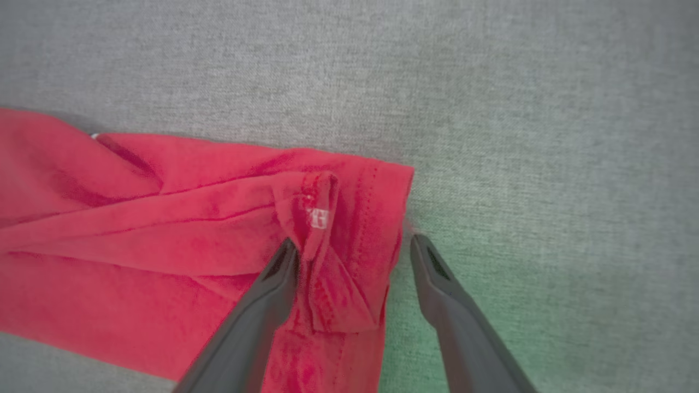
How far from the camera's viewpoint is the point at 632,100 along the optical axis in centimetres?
10.6

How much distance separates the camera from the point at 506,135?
10.9 cm

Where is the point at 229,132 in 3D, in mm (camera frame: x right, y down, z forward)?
(-54, -28, 122)

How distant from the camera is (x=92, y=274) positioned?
0.391 ft

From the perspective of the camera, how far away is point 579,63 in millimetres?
109

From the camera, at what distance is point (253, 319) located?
0.069 m

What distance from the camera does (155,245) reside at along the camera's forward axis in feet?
0.368

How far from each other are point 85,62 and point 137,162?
0.072 metres

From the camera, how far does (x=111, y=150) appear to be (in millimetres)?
120

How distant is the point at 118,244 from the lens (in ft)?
0.371

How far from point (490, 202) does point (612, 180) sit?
0.158 ft

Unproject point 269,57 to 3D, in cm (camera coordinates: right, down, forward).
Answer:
(-3.6, -6.3, 12.3)

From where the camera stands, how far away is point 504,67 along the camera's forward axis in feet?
0.367

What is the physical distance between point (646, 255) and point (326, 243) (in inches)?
4.83

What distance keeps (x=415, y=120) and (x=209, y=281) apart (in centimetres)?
10.8

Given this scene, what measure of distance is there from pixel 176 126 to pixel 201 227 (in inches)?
2.05

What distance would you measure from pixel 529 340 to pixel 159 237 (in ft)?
0.508

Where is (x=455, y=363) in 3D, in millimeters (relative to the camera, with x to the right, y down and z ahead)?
(26, 41, 65)
